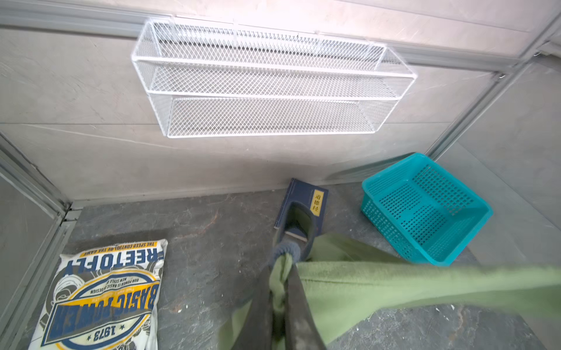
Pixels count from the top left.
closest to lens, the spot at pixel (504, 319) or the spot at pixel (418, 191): The spot at pixel (504, 319).
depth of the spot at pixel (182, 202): 57.9 centimetres.
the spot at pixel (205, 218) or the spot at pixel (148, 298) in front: The spot at pixel (148, 298).
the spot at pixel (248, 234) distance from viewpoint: 54.6 centimetres.
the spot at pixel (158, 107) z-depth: 30.8 centimetres.
